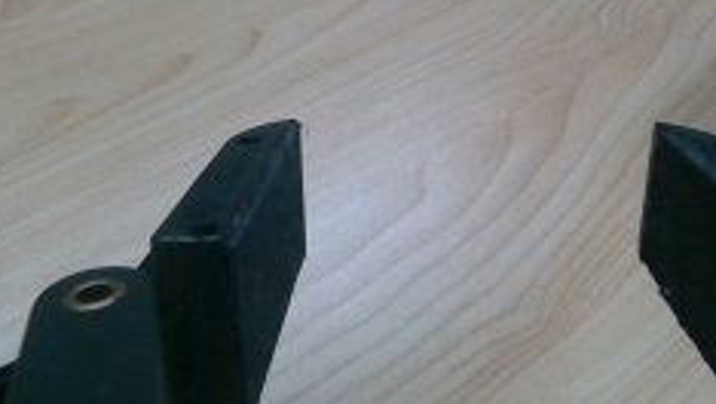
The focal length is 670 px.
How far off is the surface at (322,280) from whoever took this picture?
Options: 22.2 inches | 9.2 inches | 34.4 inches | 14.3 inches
9.2 inches
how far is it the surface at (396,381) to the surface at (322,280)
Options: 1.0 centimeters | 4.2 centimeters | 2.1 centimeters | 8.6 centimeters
4.2 centimeters
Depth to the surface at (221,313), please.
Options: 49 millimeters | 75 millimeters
75 millimeters
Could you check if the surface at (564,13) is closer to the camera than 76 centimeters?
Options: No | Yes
Yes
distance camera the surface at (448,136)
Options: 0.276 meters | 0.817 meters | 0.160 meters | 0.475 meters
0.276 meters
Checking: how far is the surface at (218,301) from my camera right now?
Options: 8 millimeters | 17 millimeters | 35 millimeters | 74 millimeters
74 millimeters
